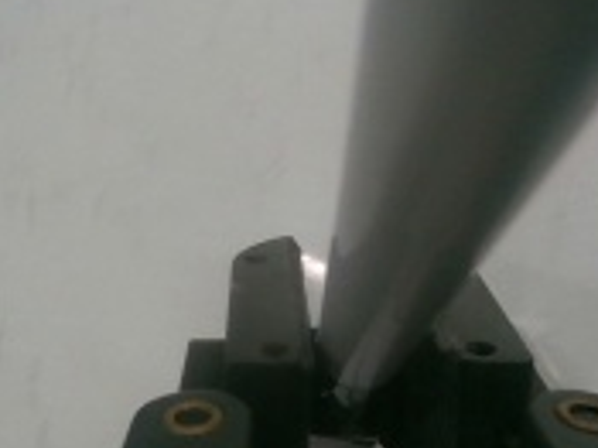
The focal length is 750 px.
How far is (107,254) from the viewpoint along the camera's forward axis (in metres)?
0.15

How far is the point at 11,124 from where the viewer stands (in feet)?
0.60

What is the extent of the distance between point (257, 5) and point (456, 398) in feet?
0.36

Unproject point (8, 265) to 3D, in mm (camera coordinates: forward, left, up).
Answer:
(168, 66, -9)

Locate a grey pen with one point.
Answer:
(480, 56)

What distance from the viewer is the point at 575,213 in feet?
0.38

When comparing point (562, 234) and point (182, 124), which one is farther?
point (182, 124)

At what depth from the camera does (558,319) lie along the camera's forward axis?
0.364 feet

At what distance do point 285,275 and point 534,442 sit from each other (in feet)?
0.12

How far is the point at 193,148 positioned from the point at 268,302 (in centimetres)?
7.2

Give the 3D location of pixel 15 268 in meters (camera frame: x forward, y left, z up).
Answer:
(0.166, 0.064, -0.010)

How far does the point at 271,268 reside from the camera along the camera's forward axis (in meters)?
0.10

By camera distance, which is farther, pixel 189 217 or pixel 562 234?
pixel 189 217

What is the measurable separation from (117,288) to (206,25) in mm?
62

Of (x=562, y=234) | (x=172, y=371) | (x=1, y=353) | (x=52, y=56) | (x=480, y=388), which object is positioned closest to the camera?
(x=480, y=388)

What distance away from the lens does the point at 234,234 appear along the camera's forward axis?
0.469ft

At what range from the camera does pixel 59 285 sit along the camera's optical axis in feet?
0.52

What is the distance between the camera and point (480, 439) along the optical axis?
7.6 centimetres
